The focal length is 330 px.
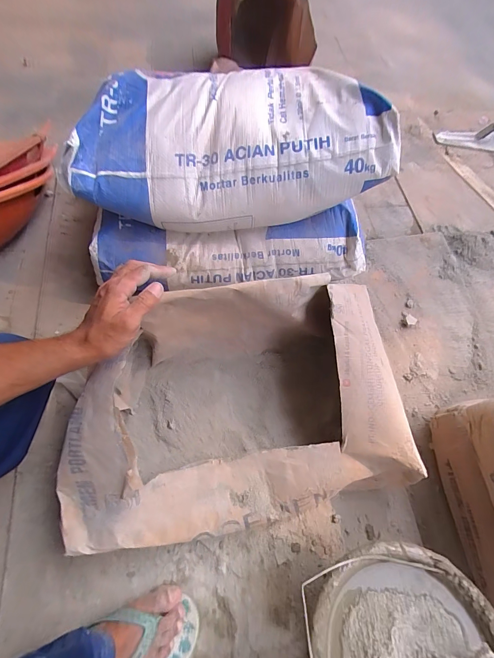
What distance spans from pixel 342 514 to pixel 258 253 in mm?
523

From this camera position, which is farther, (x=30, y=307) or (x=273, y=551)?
(x=30, y=307)

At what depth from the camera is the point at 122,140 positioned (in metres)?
0.565

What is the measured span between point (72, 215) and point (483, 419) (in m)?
0.954

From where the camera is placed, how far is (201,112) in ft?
1.881

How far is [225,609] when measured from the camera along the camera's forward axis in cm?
52.2

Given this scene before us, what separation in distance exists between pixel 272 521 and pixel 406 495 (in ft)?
0.854

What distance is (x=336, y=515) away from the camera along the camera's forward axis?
0.584 m

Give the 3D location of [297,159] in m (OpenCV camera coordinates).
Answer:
(0.088, -0.293, 0.563)

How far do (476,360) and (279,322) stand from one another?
0.483m

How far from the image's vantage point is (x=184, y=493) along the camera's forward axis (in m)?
0.522

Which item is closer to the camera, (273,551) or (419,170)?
(273,551)

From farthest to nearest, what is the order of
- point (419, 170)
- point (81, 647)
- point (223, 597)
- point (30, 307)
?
point (419, 170), point (30, 307), point (223, 597), point (81, 647)

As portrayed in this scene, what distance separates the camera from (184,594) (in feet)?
1.710

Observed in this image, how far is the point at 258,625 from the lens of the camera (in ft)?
1.688

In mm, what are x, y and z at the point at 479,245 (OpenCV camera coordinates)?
(615, -222, 863)

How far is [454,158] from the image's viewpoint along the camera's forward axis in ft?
3.315

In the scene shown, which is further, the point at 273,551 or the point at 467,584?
the point at 273,551

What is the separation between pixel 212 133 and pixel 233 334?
36.3 centimetres

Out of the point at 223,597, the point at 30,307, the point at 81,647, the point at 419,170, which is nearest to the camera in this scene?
the point at 81,647

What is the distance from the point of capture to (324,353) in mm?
697

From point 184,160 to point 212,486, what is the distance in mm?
556

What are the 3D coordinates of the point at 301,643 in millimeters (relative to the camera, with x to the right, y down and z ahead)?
(85, 486, 504)
